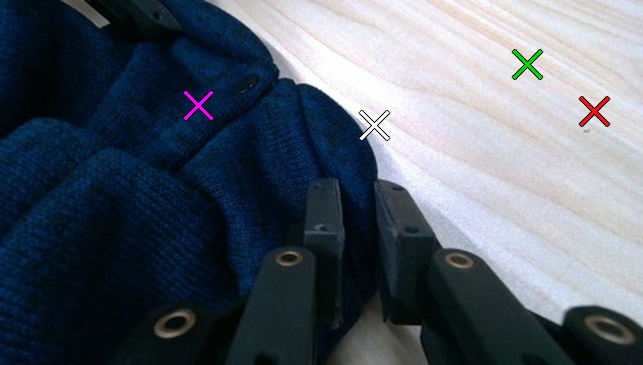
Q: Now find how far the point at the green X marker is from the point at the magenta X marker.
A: 13 cm
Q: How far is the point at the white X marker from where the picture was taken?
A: 13 cm
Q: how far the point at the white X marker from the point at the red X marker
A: 8 cm
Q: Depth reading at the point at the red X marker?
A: 12 cm
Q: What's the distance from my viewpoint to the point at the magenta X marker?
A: 11 cm
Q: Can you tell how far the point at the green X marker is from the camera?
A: 13 cm
